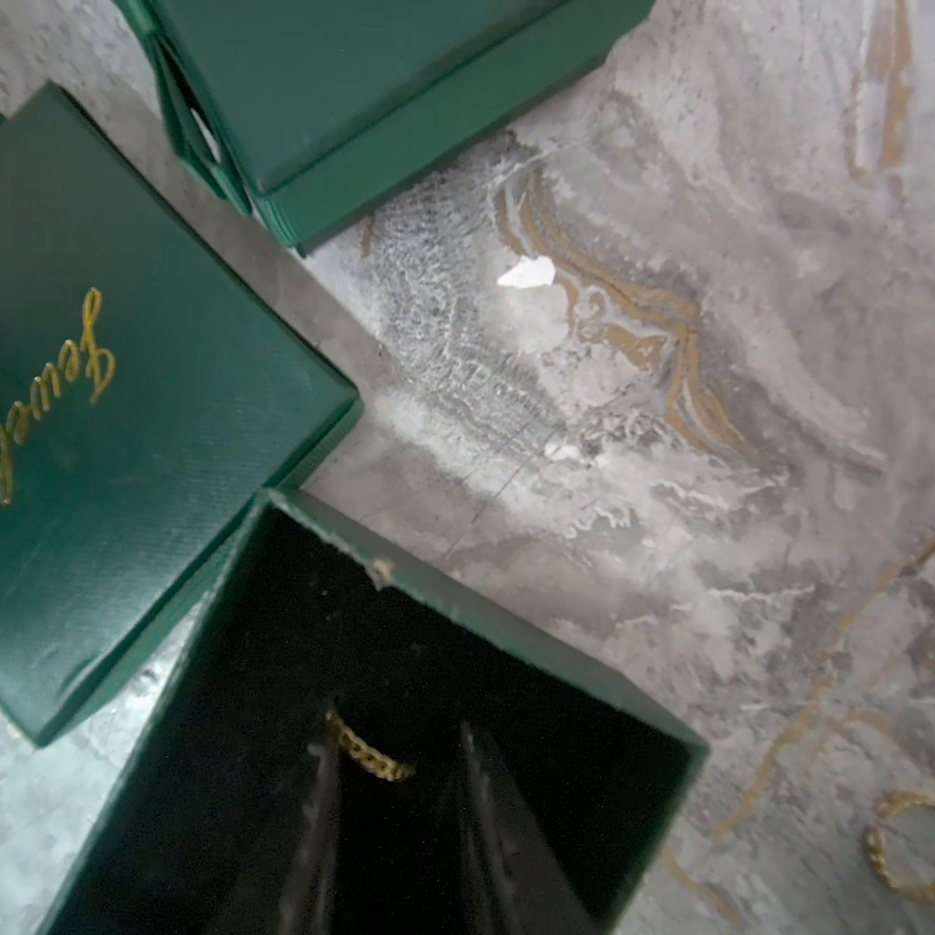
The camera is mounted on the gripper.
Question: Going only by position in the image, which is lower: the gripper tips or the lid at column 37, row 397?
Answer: the gripper tips

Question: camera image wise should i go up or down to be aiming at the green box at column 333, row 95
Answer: up

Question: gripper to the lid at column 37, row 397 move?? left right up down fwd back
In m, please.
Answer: left 0.068 m, up 0.054 m and forward 0.028 m

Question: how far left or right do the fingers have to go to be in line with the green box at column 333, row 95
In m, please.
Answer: left 0.012 m

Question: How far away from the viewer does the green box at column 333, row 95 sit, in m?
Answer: 0.084 m

